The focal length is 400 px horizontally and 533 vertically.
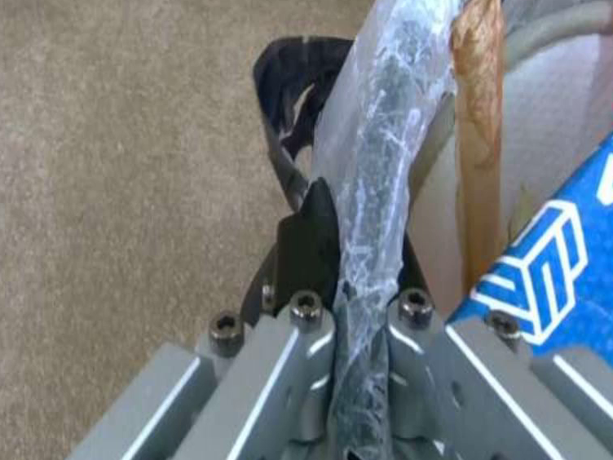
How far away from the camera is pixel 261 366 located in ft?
0.253

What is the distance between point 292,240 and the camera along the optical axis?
0.116 metres

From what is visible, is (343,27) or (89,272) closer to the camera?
(89,272)

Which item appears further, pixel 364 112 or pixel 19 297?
pixel 19 297

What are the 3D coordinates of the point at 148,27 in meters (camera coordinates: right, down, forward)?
(-0.211, -0.204, 0.523)

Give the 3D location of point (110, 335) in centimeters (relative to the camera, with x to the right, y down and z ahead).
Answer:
(-20.1, 8.1, 40.7)

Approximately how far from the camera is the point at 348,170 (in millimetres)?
102

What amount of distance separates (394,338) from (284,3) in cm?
56.9

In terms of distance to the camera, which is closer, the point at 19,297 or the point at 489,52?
the point at 489,52

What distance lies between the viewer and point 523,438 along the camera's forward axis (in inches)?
2.59

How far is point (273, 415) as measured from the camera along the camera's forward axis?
0.076m

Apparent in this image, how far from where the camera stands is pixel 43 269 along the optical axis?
40.9 cm

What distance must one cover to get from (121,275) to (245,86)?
24.0 centimetres

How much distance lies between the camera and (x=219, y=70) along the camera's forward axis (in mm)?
530

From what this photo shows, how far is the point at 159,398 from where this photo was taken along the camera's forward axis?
2.88 inches

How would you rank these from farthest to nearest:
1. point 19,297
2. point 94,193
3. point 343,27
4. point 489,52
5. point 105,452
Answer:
point 343,27
point 94,193
point 19,297
point 489,52
point 105,452

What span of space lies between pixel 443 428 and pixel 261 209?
1.346ft

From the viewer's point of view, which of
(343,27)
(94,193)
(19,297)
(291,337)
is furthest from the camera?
(343,27)

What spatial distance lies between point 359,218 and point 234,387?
1.62 inches

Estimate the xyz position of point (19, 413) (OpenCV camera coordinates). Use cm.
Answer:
(-26.8, 12.9, 36.9)

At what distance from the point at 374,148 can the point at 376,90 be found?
0.011 meters

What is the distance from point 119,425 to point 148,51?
0.518m

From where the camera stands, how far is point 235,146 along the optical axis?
0.504 metres
